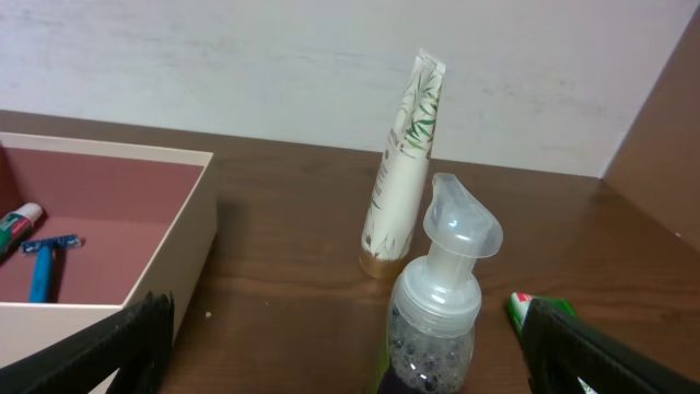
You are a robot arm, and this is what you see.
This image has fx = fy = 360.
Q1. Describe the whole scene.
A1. A dark brown wooden surface holds a clear pump bottle, a white tube with a green leaf print standing on its cap, and a green, white and red item lying down. On the left is an open box with a reddish inside, holding a blue razor and a green tube with a white and red end. A pale wall is behind, and two dark gripper fingers reach in from the lower corners.

Q2. In the real world, how long is the white leaf-printed tube located at (403, 164)? Measure in millimeters. Answer in a sentence.
A2. The maximum extent of the white leaf-printed tube located at (403, 164) is roughly 208 millimeters.

Q3. Determine the physical width of the white leaf-printed tube located at (403, 164). Measure in millimeters. Answer in a sentence.
A3. The true width of the white leaf-printed tube located at (403, 164) is 40 millimeters.

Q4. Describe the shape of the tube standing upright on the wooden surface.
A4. It is round at the cap and narrows to a flat, crimped end at the top.

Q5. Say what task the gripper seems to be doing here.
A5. Probably sorting toiletries into a box

